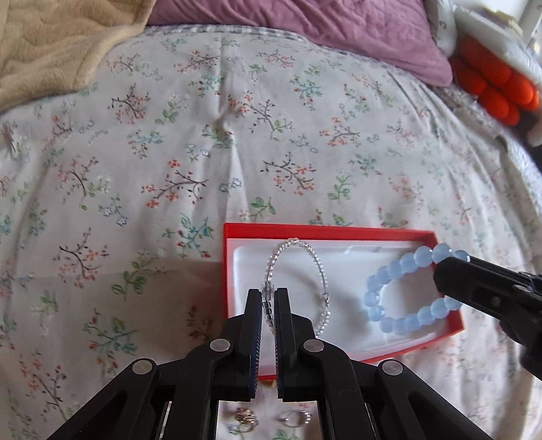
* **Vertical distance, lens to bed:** 18.2 centimeters
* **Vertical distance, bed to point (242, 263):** 3.1 centimeters
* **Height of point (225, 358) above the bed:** 9.8 centimeters
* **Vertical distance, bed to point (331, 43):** 3.2 centimeters
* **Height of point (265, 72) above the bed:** 3.3 centimeters
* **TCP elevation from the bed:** 5.4 centimeters
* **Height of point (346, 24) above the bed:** 8.7 centimeters
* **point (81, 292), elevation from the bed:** 0.0 centimeters
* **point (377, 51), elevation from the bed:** 4.9 centimeters
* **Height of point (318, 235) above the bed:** 3.9 centimeters
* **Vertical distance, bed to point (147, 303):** 0.0 centimeters
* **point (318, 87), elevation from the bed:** 2.7 centimeters
